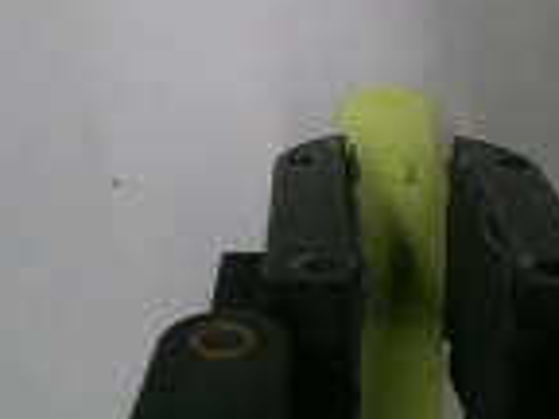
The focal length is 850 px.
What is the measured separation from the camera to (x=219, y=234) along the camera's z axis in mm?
129

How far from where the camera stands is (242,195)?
130mm

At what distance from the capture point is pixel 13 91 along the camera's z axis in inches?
5.24

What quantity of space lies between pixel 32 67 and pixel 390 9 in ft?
0.189

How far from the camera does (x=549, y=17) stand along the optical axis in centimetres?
13.2

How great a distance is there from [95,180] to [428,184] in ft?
0.179

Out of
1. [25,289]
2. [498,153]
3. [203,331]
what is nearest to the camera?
[203,331]

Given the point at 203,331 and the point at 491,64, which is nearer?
the point at 203,331

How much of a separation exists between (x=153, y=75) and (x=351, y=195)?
53mm

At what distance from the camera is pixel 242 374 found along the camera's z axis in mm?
67

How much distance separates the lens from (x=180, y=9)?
5.28 inches

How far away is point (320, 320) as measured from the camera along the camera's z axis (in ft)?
0.244

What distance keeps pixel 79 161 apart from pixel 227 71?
1.05 inches

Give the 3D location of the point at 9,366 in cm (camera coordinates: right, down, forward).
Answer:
(-4.0, 2.3, 12.8)

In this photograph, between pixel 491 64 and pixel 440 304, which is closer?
pixel 440 304

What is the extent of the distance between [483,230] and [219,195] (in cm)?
5.5

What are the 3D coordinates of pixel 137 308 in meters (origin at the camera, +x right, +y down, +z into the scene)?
(-0.021, 0.015, 0.128)

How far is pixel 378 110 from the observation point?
109 millimetres

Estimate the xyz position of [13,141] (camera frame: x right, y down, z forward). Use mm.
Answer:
(-41, -11, 132)

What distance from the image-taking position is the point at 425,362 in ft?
0.324

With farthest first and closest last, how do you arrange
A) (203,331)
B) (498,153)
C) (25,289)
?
(25,289), (498,153), (203,331)

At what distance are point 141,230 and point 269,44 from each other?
35 millimetres
